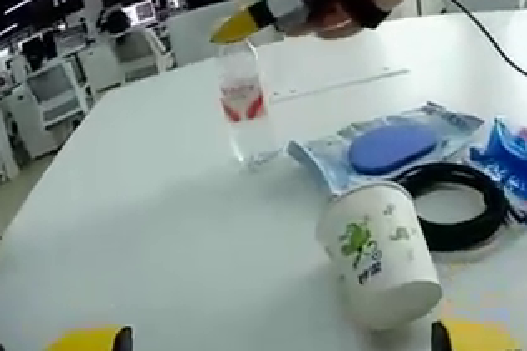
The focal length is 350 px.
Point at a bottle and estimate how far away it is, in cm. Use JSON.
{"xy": [243, 98], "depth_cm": 36.8}
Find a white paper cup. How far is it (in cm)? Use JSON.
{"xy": [368, 232], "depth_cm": 20.8}
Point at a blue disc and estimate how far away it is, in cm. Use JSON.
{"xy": [379, 152], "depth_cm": 37.2}
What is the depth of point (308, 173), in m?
0.388
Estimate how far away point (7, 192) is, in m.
2.546
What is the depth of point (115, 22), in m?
2.407
